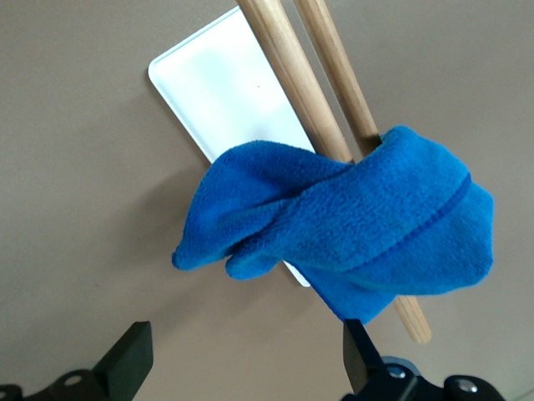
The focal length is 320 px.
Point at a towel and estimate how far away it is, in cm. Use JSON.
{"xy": [359, 225], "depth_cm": 13.7}
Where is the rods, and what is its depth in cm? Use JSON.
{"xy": [289, 68], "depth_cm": 13.2}
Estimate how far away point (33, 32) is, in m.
0.201
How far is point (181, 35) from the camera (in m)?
0.234
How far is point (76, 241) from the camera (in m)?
0.233
